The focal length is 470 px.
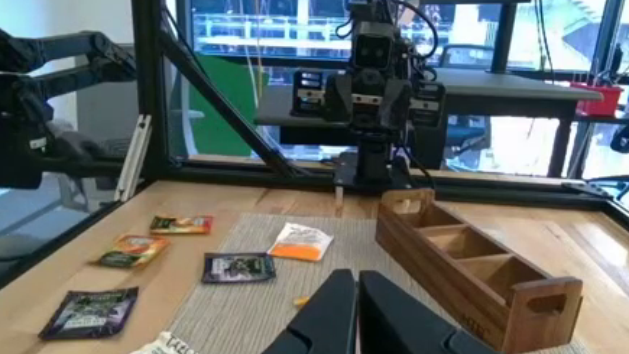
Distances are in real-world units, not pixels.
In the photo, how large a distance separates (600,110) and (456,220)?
2318 millimetres

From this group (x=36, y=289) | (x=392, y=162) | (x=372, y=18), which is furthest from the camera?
(x=392, y=162)

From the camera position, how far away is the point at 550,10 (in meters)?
3.46

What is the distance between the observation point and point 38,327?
0.38 metres

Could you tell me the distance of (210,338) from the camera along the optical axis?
1.233 ft

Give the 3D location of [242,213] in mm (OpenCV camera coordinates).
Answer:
(-99, 50, 644)

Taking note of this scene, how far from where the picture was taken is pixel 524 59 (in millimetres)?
3478

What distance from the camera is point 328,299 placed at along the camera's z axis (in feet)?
0.28

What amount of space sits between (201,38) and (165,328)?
3.35 metres

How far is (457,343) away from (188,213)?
599 mm

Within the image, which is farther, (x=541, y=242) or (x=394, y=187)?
(x=394, y=187)

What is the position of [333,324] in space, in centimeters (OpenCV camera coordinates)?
(0.3, 2.4, 7.5)

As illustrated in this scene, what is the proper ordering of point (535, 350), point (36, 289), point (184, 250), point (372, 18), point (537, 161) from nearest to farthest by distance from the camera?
point (535, 350)
point (36, 289)
point (184, 250)
point (372, 18)
point (537, 161)

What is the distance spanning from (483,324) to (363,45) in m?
0.34

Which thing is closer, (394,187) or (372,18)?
(372,18)

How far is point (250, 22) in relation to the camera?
3391mm

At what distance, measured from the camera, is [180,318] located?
40.1cm

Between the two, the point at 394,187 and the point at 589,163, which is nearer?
the point at 394,187

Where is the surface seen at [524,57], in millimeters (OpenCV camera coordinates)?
(1529, -870, 3472)

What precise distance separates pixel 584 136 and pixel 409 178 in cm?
312.3

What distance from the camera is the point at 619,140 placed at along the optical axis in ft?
11.13

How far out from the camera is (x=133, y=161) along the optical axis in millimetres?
705

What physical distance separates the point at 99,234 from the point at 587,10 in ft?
12.67
